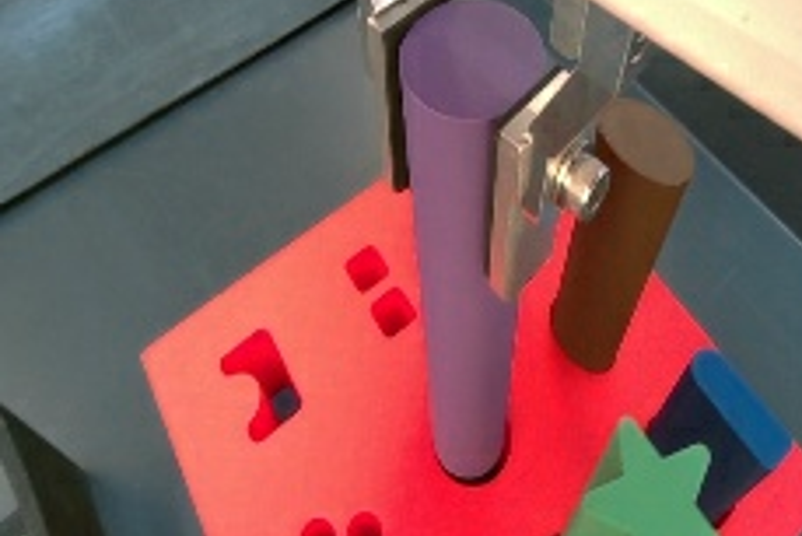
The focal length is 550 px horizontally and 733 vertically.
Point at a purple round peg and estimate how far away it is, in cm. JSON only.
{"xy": [464, 64], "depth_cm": 11.9}
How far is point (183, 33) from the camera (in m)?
0.398
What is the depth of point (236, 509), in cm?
23.5
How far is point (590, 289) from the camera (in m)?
0.223
